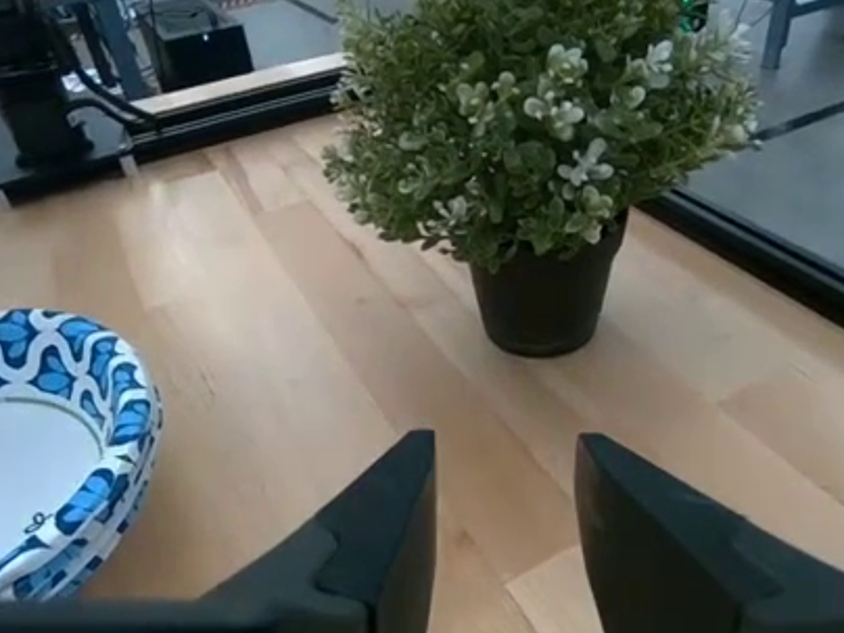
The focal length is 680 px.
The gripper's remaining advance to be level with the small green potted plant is 15.7 centimeters.
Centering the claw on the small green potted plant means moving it 2.2 centimeters to the right and 4.7 centimeters up.
